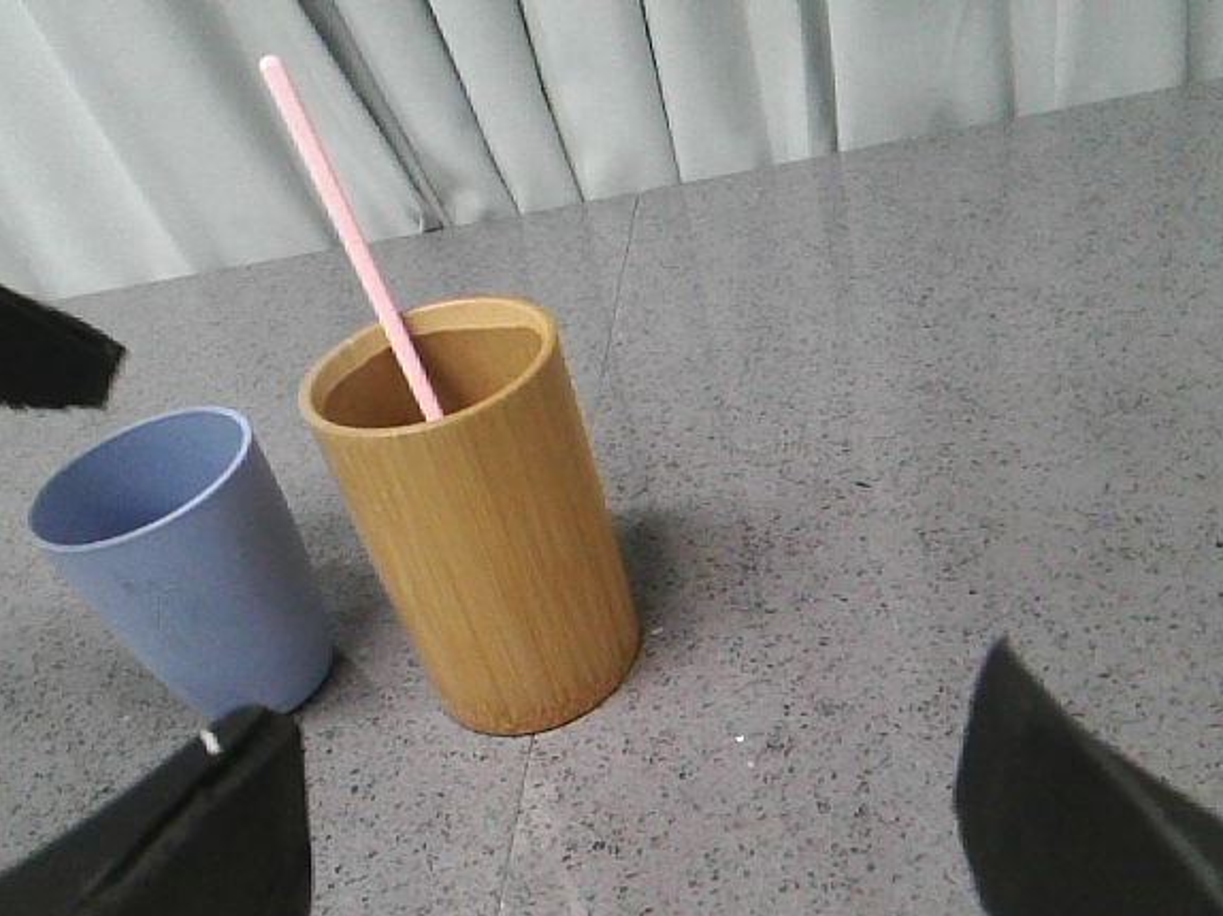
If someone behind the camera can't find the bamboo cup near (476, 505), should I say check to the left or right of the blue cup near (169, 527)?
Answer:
right
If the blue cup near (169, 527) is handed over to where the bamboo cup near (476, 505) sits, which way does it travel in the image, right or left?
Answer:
right
